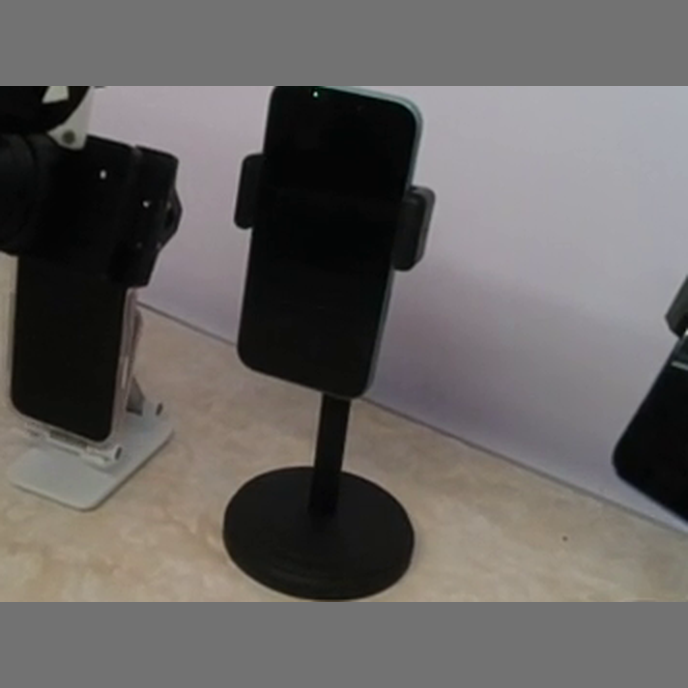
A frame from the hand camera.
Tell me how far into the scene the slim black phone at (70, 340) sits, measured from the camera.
55.3 cm
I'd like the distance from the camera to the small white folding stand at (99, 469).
60.7 cm
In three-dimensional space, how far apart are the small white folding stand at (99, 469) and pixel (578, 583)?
30.3 cm
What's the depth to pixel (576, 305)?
65.7 cm
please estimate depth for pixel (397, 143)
42.7 cm
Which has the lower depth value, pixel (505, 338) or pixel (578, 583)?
pixel (578, 583)
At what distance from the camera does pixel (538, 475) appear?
67.6 cm
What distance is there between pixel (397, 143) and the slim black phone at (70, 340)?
23.6 cm
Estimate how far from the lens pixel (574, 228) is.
64.3 cm
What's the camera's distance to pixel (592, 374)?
66.6 cm
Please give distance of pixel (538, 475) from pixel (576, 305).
12.0 cm
